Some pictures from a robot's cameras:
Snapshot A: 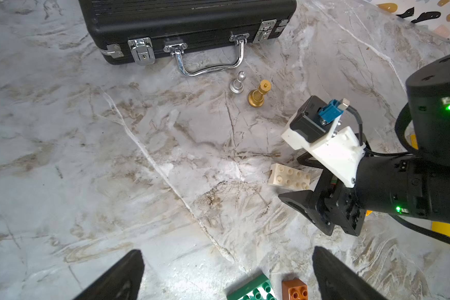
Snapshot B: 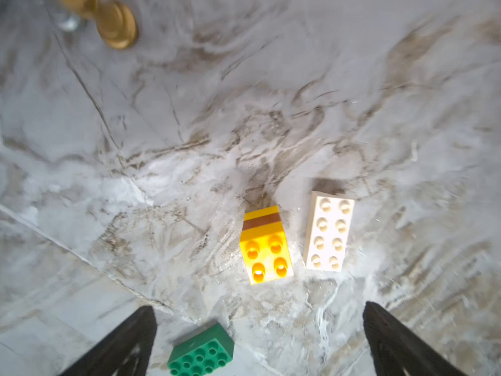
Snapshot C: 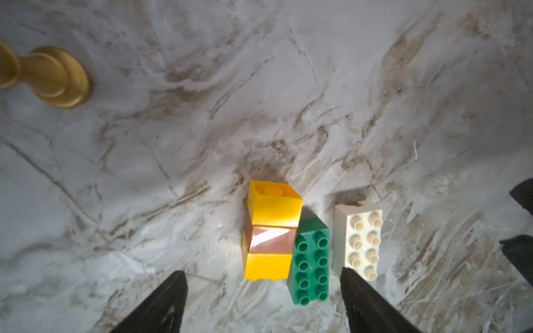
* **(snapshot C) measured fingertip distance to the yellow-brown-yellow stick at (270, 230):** 3 cm
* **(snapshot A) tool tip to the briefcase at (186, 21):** 26 cm
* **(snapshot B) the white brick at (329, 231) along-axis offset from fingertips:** 9 cm
